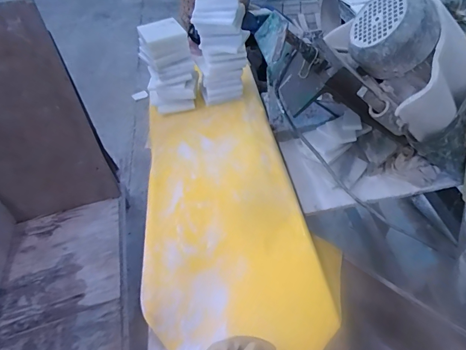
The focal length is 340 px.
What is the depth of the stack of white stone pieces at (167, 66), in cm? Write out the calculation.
Edges: (158, 20), (179, 112)
Actual size ≈ 25.6 cm
Apparent size = sqrt((179 - 158)^2 + (112 - 20)^2) = 94 px
Distance from the camera = focal length * actual size / apparent size = 340 * 25.6 / 94 = 92.6 cm
